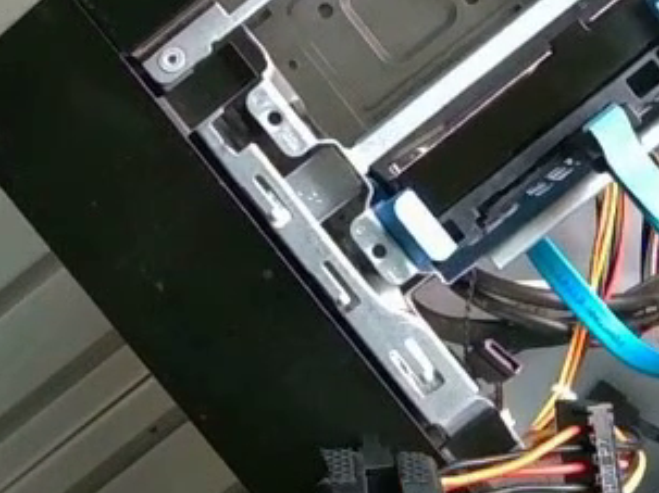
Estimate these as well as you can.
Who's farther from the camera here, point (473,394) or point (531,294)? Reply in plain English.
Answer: Point (531,294), I'd say.
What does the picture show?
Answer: It shows a close view of the inside of an open computer case, with a metal drive bay, blue flat cables and coloured wires.
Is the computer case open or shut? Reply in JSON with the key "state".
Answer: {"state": "open"}
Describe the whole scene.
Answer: An open black computer case lies at an angle on a pale ribbed surface. Its silver metal frame holds a dark drive-like part with a blue and white piece at its end. Flat blue cables, bundled orange, red, yellow and black wires, and black connectors fill the right side.
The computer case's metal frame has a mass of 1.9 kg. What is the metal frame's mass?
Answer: 1.9 kg
